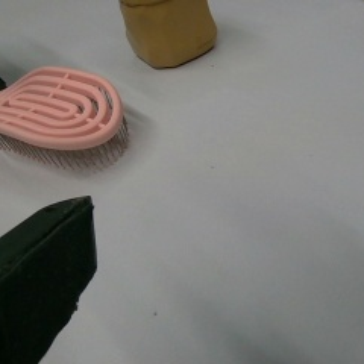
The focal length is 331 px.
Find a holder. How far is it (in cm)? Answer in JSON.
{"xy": [167, 26], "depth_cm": 27.7}
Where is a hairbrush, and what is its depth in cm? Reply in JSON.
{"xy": [53, 102], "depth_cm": 23.6}
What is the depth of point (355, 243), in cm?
16.9
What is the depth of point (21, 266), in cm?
6.1
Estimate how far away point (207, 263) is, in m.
0.173
